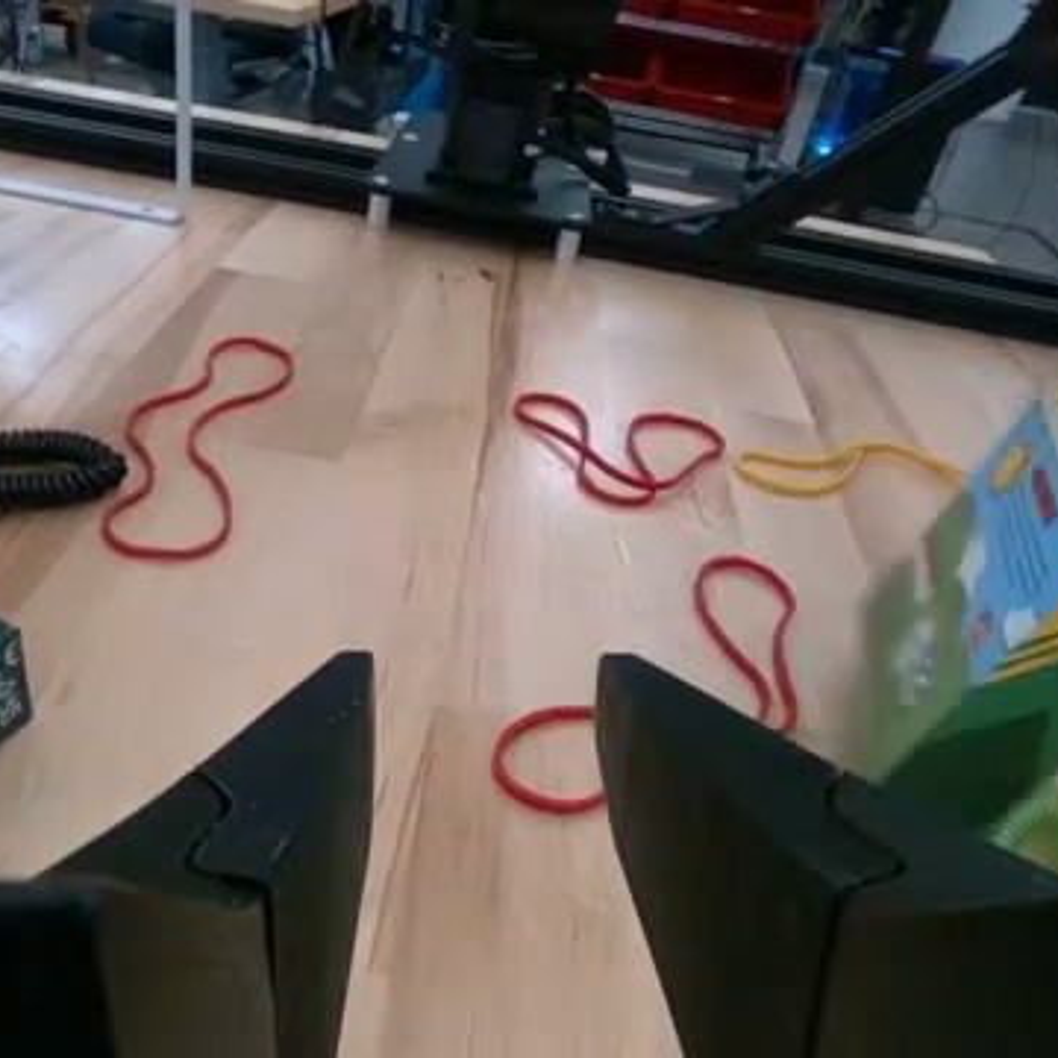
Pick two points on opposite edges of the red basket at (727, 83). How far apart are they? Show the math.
Physical size ≈ 49.7 cm
Opposite edges: (655, 70), (791, 94)
Size in the image = √((791 - 655)² + (94 - 70)²) = 138 px
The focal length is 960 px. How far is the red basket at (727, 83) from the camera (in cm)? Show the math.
Depth = focal length · physical size / size in the image = 960 · 49.7 / 138 = 345.7 cm
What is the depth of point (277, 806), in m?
0.070
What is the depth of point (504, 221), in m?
0.529
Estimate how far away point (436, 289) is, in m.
0.467
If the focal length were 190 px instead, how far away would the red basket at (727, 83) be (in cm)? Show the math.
Depth = focal length · physical size / size in the image = 190 · 49.7 / 138 = 68.4 cm
